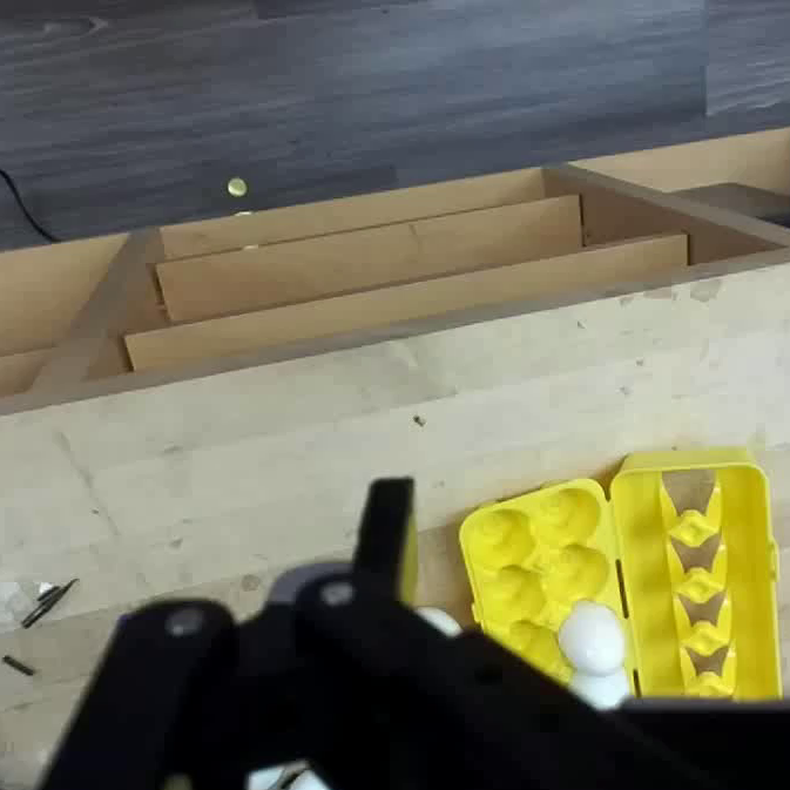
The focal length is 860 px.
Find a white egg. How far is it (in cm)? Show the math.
Location: (591, 635)
Edge pixels: (591, 602), (591, 673)
Size in pixels = 673 − 602 = 71 px
True size ≈ 4.8 cm
Distance = focal length × true size / size in pixels = 860 × 4.8 / 71 = 58.1 cm
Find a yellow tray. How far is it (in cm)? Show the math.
Location: (674, 567)
Edge pixels: (470, 581), (776, 573)
Size in pixels = √((776 − 470)² + (581 − 573)²) = 306 px
True size ≈ 21.2 cm
Distance = focal length × true size / size in pixels = 860 × 21.2 / 306 = 59.6 cm
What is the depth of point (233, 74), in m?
1.356
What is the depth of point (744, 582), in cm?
61.9
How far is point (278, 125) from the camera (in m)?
1.402
